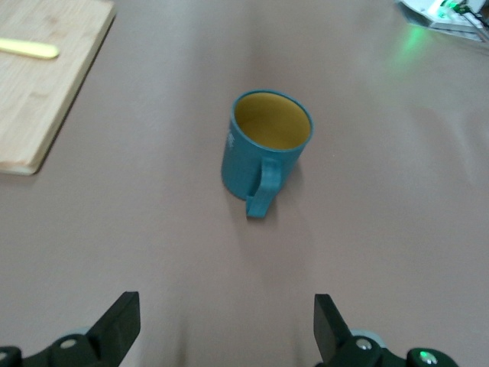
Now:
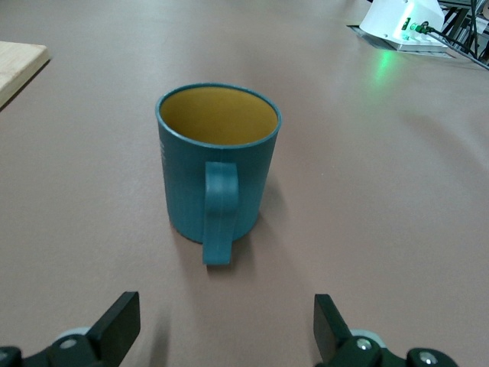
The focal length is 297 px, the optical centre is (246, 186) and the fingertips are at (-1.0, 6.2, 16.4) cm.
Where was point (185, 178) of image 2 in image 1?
[244, 162]
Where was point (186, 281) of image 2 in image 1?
[233, 225]
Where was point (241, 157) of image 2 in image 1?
[285, 157]
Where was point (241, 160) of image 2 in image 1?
[284, 158]
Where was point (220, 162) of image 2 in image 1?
[271, 158]
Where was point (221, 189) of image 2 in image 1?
[270, 177]
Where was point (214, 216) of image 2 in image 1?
[262, 192]
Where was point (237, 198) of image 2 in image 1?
[279, 183]
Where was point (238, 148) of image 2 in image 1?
[284, 152]
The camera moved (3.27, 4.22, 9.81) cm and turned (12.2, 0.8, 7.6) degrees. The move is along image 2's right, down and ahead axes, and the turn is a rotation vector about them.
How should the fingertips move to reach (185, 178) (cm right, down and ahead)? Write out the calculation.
Match in image 1: (244, 162)
Lens distortion: small
Without the rotation = (244, 162) rotated by (-12.2, -0.8, -7.6) degrees = (241, 226)
Parallax in x = 241 - 185 = 56 px
Pixels from centre = 241 - 246 = -5 px
Depth = (focal length * move right - pixels from centre * move ahead) / parallax = (297 * 3.27 - (-5) * 9.81) / 56 = (971.19 - (-49.05)) / 56 = 1020.24 / 56 = 18.2 cm
Right of the camera = (x - centre x) * depth / focal length = (185 - 246) * 18.2 / 297 = -3.7 cm
Down from the camera = (y - centre y) * depth / focal length = (178 - 186) * 18.2 / 297 = -0.5 cm
Offset = (right, down, depth) - fingertips = (-3.7, -0.5, 18.2) - (-1.0, 6.2, 16.4) = (-2.7, -6.7, 1.8) cm
Would the fingertips close on that exact spot? no
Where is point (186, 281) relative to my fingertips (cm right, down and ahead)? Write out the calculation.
Match in image 1: (233, 225)
Lens distortion: small
Without the rotation = (233, 225) rotated by (-12.2, -0.8, -7.6) degrees = (238, 294)
Parallax in x = 238 - 186 = 52 px
Pixels from centre = 238 - 246 = -8 px
Depth = (focal length * move right - pixels from centre * move ahead) / parallax = (297 * 3.27 - (-8) * 9.81) / 52 = (971.19 - (-78.48)) / 52 = 1049.67 / 52 = 20.2 cm
Right of the camera = (x - centre x) * depth / focal length = (186 - 246) * 20.2 / 297 = -4.1 cm
Down from the camera = (y - centre y) * depth / focal length = (281 - 186) * 20.2 / 297 = 6.5 cm
Offset = (right, down, depth) - fingertips = (-4.1, 6.5, 20.2) - (-1.0, 6.2, 16.4) = (-3.1, 0.3, 3.8) cm
Would the fingertips close on that exact spot? no
